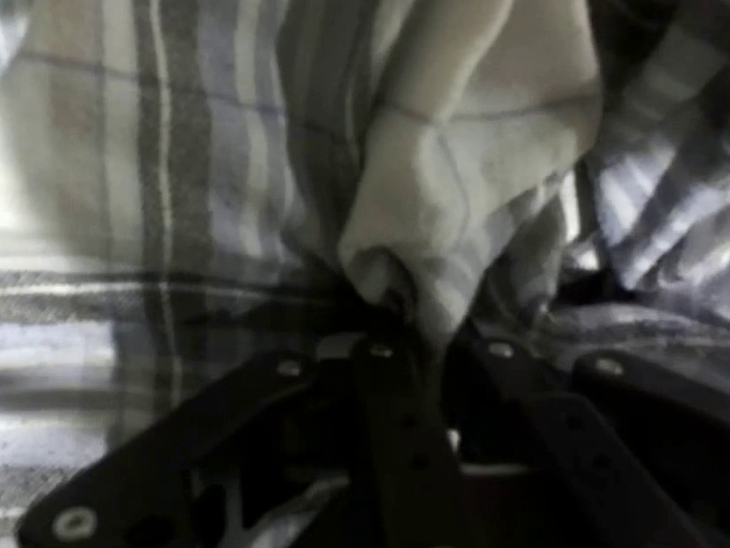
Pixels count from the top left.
Find the distance between the spot at pixel column 318, row 299 and the camera. Use cm. A rough figure will do.
Approximately 16 centimeters
How far does the camera sit from the spot at pixel column 366, row 88? Use cm. A rough figure will do.
Approximately 14 centimeters
From the camera's point of view, which is nearer: the spot at pixel column 396, row 517 or the spot at pixel column 47, row 125?
The spot at pixel column 396, row 517
